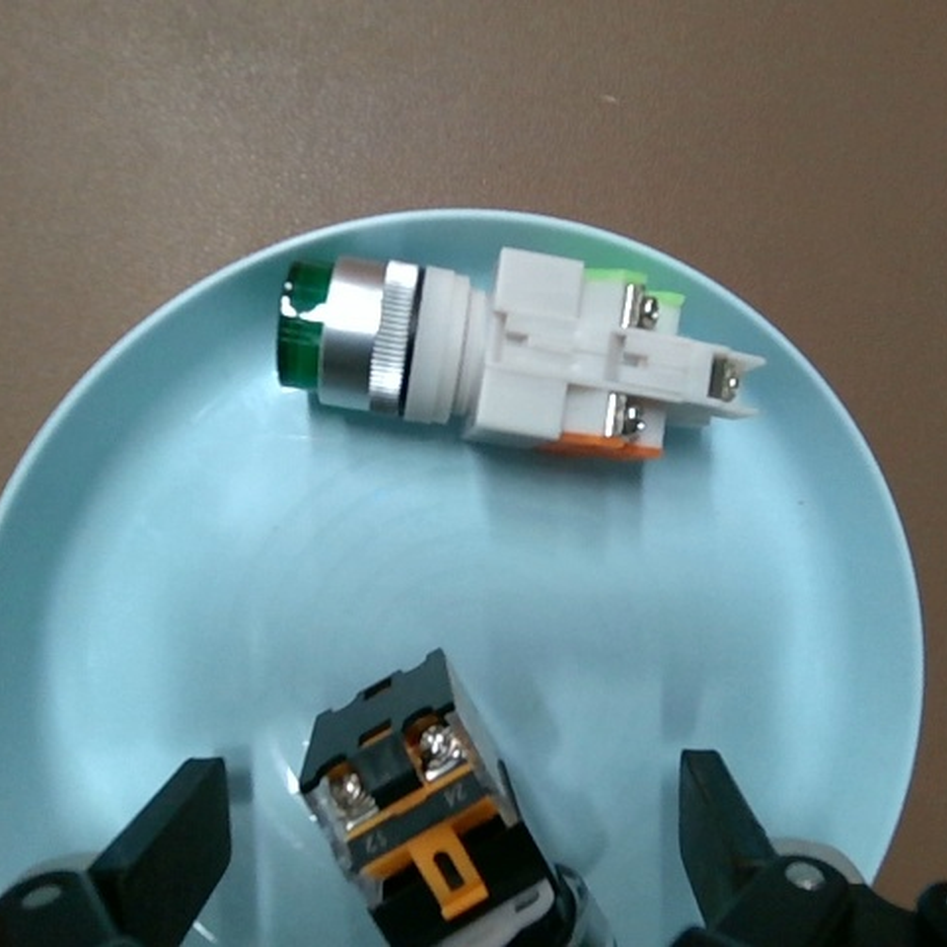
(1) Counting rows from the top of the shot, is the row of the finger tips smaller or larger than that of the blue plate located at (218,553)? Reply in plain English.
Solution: The row number is larger for the finger tips.
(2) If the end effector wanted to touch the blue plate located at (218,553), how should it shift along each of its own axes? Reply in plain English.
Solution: Along the gripper's own axes, the blue plate is offset from the fingertips by 4.8 cm left, 4.9 cm up and 0.7 cm back.
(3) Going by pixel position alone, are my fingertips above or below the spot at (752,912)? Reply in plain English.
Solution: The fingertips appear above the spot at (752,912) in the image.
